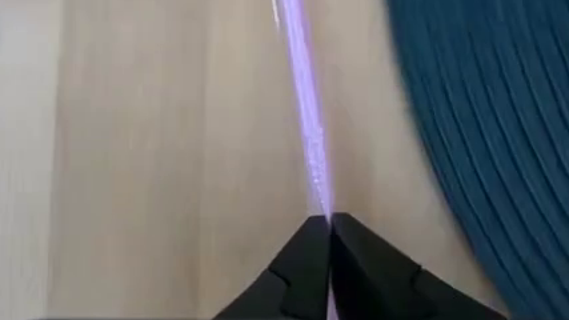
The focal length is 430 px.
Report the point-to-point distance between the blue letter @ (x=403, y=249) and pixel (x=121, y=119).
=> Can't see any blue letter
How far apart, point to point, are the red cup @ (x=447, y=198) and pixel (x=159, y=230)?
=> No red cup in view
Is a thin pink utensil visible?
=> Yep
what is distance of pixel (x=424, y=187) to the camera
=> 0.110 m
